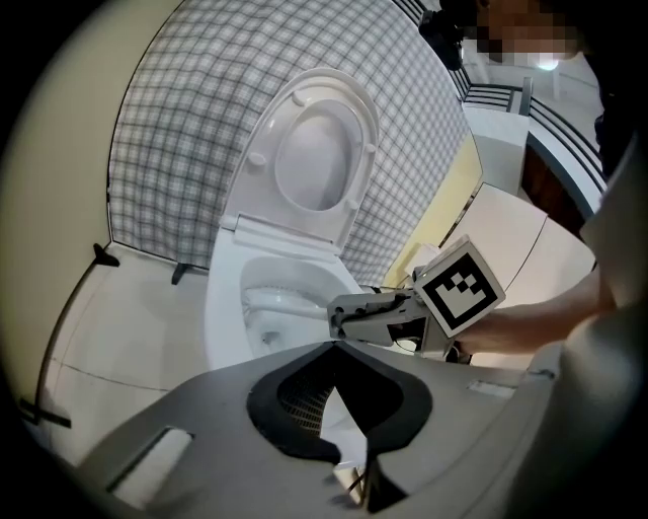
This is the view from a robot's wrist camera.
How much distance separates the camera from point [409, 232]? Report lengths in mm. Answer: 1153
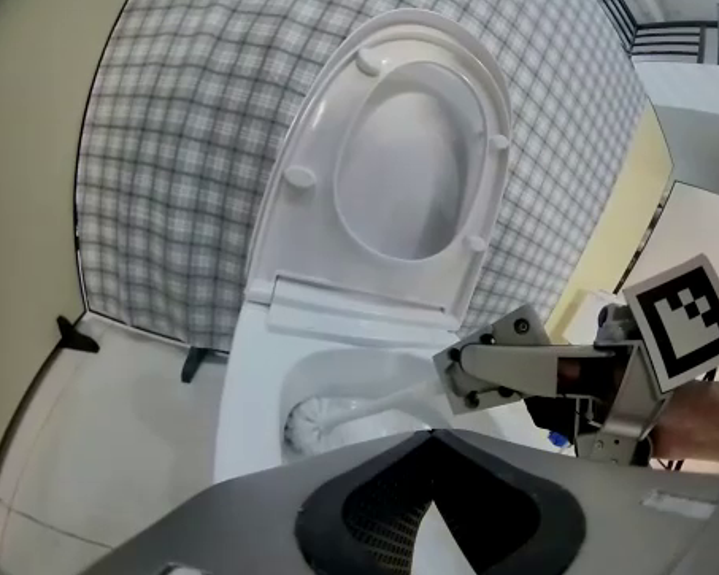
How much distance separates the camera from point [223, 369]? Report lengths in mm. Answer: 718
